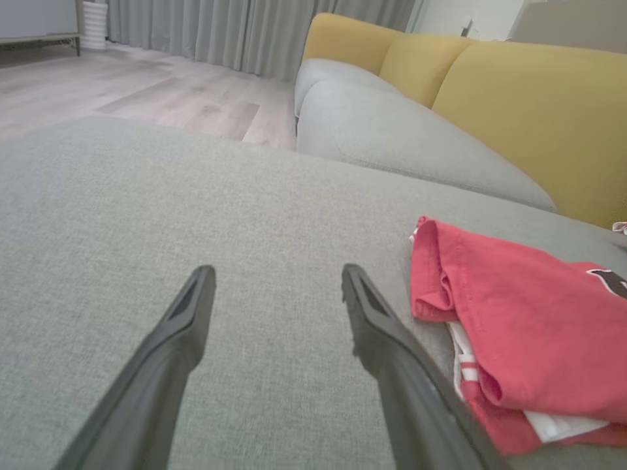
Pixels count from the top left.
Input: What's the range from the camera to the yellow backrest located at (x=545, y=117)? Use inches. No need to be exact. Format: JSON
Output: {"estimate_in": 37}
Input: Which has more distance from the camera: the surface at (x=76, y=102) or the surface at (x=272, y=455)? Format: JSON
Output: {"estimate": "surface at (x=76, y=102)"}
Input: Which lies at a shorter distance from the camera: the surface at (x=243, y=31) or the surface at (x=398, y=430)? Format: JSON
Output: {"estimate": "surface at (x=398, y=430)"}
